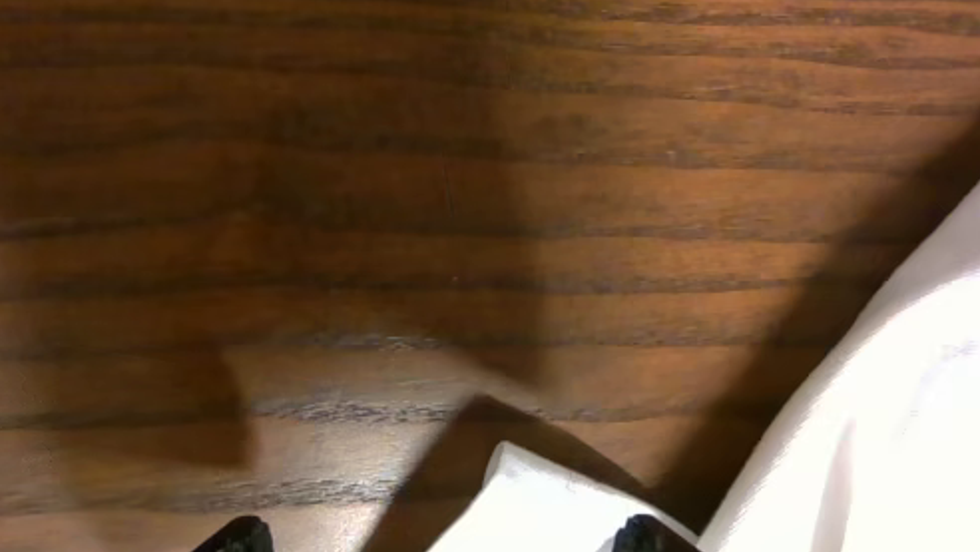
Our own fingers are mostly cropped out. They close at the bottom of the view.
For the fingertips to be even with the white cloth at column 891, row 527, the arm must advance 33mm.
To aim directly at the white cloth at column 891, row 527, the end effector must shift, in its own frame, down.
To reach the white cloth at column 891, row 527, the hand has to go right.
